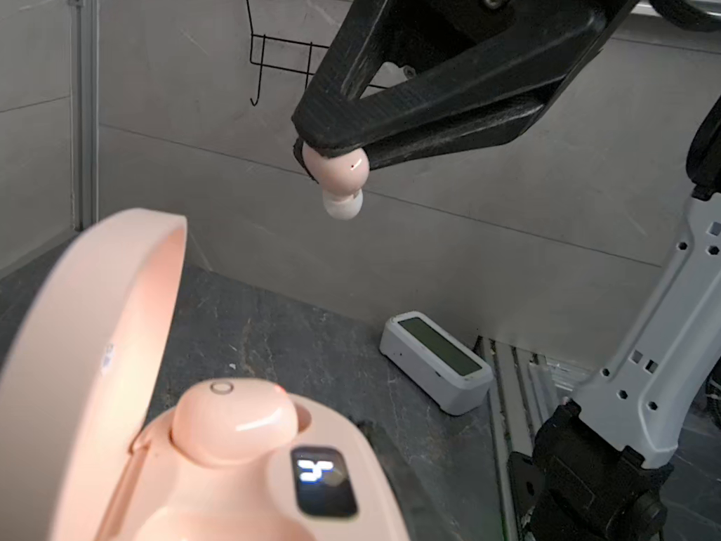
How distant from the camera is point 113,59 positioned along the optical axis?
702 mm

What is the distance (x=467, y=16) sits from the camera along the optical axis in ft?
0.47

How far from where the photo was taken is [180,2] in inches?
25.56

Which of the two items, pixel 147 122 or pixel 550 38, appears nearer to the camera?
pixel 550 38

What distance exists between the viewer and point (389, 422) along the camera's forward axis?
616 millimetres

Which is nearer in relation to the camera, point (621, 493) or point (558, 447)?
point (621, 493)

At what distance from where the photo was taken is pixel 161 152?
30.14 inches

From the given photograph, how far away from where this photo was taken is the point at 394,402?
64.9 centimetres

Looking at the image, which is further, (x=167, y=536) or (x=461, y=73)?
(x=461, y=73)

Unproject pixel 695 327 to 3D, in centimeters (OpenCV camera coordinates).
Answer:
(23.2, 3.2, 40.9)

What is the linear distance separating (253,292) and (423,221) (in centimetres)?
28.8

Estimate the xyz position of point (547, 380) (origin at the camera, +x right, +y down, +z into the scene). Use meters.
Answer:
(0.253, 0.137, 0.775)

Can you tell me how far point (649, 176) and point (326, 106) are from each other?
672 millimetres

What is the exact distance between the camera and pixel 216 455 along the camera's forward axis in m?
0.07

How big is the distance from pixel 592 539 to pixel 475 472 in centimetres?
39.4

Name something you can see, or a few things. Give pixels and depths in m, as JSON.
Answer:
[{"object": "peach earbud", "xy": [342, 177], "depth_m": 0.134}]

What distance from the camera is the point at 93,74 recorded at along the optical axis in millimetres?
710

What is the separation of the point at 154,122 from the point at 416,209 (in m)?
0.46
